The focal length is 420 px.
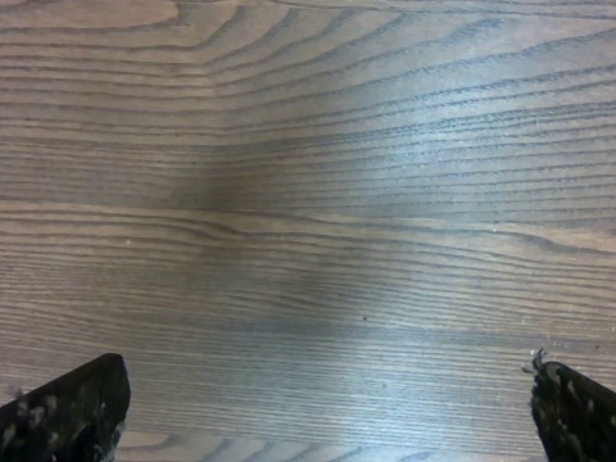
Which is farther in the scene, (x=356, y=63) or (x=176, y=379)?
(x=176, y=379)

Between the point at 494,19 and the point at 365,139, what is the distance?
10.0 cm

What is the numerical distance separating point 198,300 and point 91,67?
158 mm

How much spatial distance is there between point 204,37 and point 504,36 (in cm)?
17.5

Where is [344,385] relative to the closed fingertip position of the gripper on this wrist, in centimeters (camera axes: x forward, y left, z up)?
(18.8, -2.0, -7.2)

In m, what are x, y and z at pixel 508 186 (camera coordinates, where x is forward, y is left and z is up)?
(0.248, -0.123, 0.027)

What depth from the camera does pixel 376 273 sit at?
0.266m

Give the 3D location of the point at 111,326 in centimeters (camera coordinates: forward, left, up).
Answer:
(29.2, 13.3, -6.5)

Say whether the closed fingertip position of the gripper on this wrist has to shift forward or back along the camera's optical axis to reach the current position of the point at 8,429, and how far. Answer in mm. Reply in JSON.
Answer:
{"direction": "back", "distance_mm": 31}

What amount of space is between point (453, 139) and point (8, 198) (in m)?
0.286

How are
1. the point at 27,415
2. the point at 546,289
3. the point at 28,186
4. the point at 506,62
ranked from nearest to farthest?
the point at 27,415, the point at 506,62, the point at 546,289, the point at 28,186

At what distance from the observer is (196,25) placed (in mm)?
249

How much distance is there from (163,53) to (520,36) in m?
0.210

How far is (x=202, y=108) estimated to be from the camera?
258mm

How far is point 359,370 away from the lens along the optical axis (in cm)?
28.0

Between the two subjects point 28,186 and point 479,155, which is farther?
point 28,186

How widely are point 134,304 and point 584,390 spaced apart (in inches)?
10.69

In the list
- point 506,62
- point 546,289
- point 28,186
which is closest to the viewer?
point 506,62

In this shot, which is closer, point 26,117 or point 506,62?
point 506,62

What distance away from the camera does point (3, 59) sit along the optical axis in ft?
0.869

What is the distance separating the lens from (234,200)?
0.267 m

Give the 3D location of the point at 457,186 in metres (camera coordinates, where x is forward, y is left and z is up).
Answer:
(0.251, -0.092, 0.027)

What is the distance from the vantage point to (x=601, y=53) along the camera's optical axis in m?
0.228

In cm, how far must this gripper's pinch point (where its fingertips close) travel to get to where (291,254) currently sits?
17.6

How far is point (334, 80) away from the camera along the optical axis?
0.247 metres

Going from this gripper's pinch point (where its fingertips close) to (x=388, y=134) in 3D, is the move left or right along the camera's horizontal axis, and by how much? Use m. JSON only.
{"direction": "right", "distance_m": 0.043}

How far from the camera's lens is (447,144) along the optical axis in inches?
9.71
